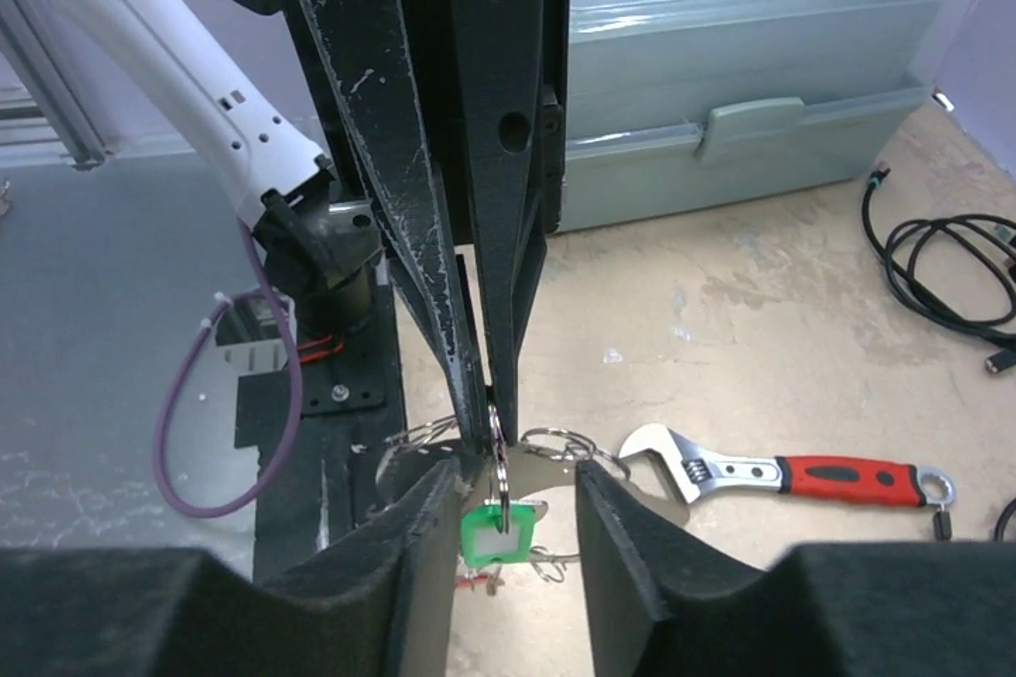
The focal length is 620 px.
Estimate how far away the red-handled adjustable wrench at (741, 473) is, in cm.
46.7
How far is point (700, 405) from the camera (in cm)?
50.7
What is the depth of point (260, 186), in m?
0.403
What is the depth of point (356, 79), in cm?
14.0
